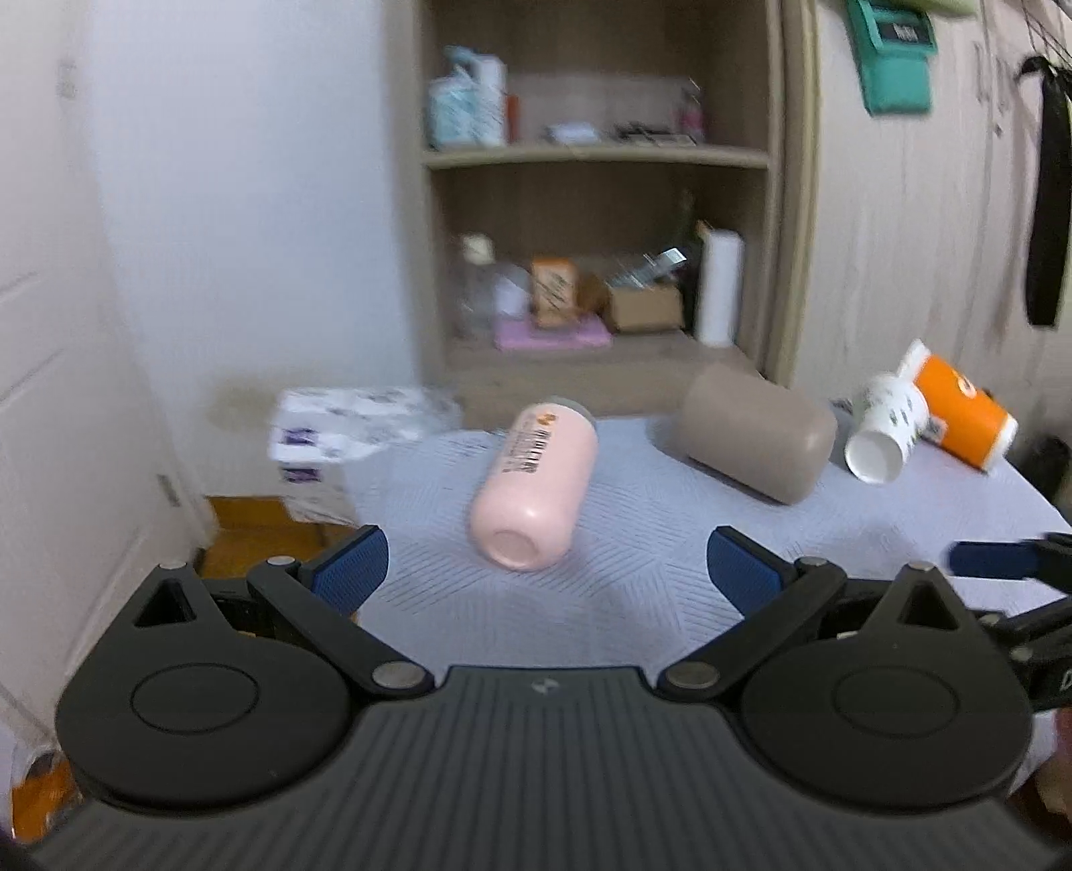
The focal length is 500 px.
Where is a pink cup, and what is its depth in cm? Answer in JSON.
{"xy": [532, 493], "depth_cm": 27.1}
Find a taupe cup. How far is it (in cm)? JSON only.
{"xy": [753, 432], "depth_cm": 31.6}
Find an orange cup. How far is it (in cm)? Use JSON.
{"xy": [962, 418], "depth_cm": 33.8}
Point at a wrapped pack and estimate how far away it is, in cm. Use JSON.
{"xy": [335, 435], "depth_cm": 81.0}
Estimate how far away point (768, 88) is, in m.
0.522
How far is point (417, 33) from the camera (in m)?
0.472
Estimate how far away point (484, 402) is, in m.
0.709
